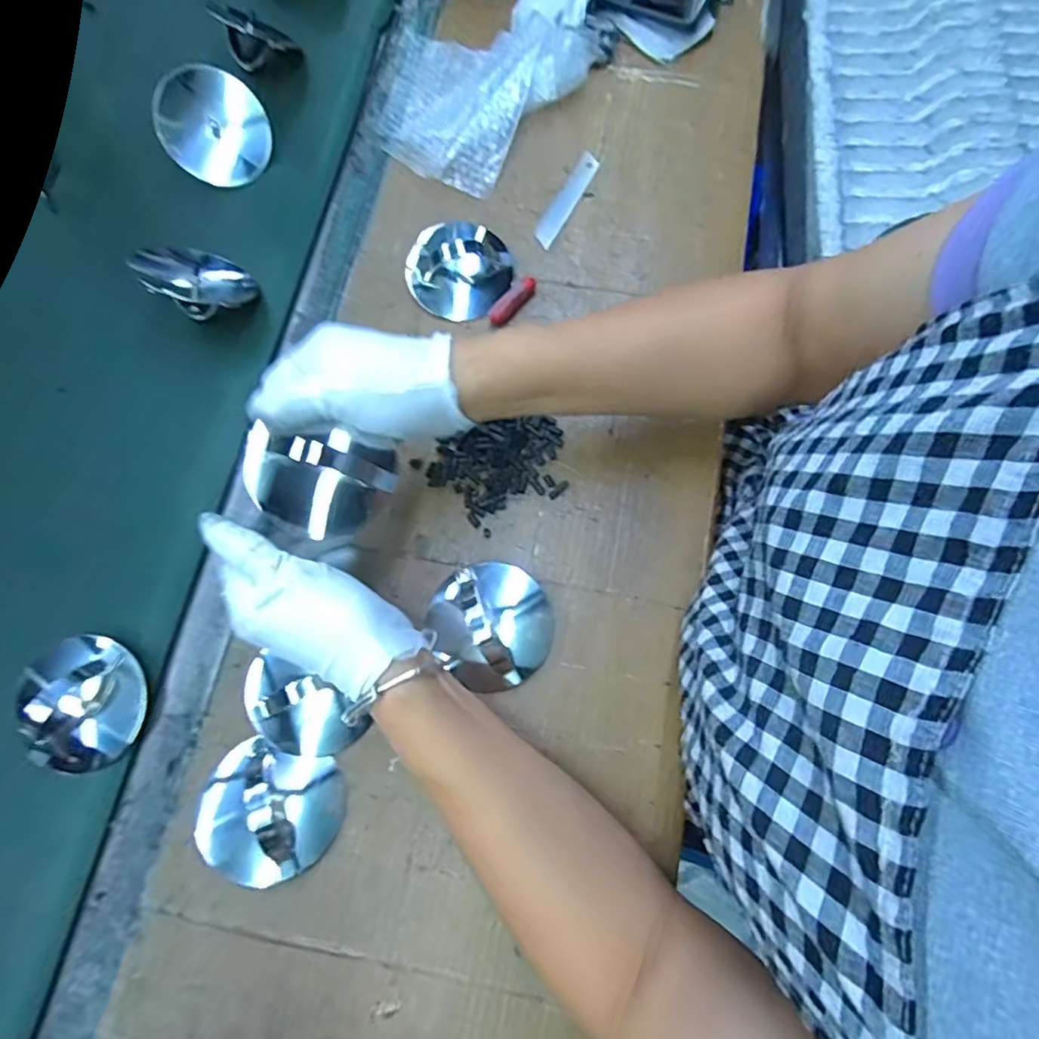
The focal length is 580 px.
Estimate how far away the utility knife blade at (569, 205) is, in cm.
49.5
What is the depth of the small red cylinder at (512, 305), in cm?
45.5
